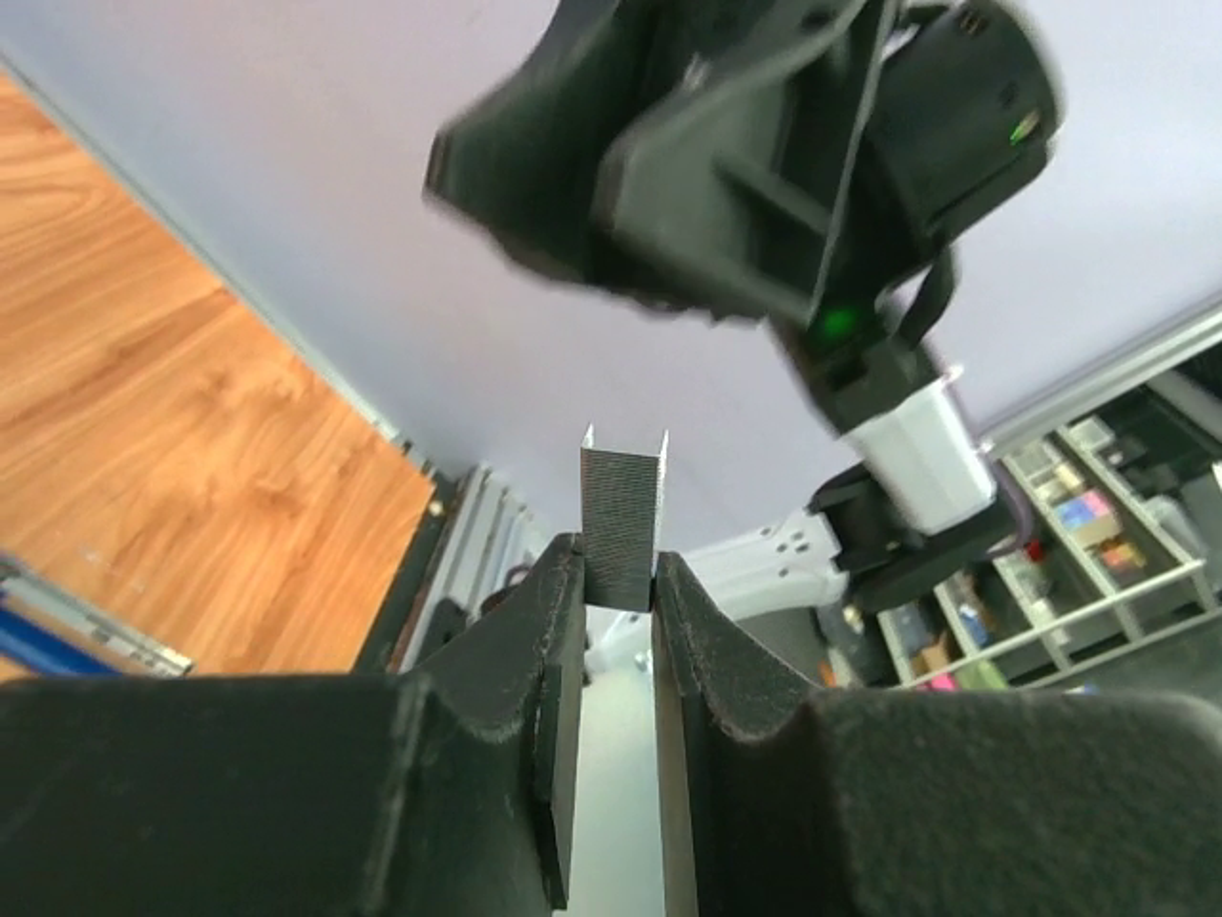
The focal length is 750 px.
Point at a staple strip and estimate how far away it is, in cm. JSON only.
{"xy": [625, 501], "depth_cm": 12.4}
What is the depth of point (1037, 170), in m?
0.268
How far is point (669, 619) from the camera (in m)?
0.103
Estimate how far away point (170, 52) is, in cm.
63.7
